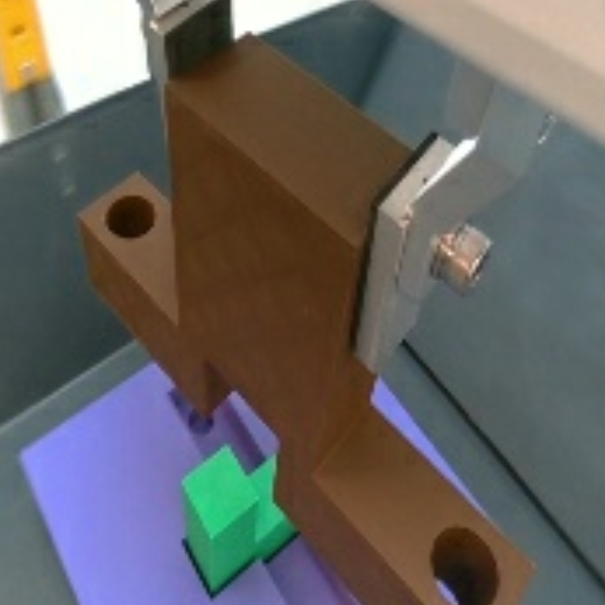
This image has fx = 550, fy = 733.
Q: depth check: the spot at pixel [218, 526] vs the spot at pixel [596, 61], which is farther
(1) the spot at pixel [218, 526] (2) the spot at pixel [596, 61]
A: (1) the spot at pixel [218, 526]
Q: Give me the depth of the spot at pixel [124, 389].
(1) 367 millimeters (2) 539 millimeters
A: (1) 367 millimeters
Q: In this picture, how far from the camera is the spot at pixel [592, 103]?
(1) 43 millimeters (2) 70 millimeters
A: (2) 70 millimeters
